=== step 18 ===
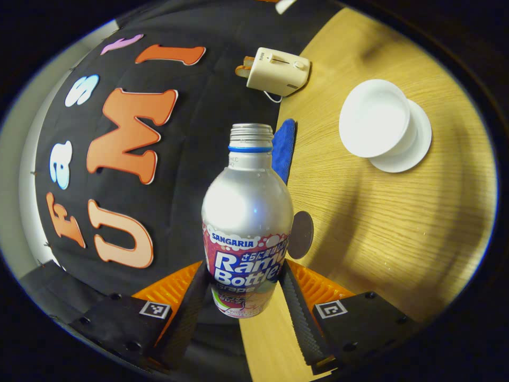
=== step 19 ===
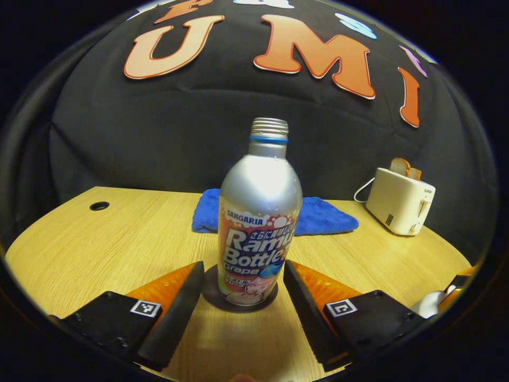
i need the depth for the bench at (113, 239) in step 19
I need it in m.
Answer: It's 0.196 m away.
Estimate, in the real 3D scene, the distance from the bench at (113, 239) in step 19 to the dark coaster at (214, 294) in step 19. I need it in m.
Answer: Straight line: 0.202 m.
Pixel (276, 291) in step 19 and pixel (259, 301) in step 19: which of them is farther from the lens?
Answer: Pixel (276, 291) in step 19.
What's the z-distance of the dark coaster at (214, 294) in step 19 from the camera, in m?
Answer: 0.137 m, roughly.
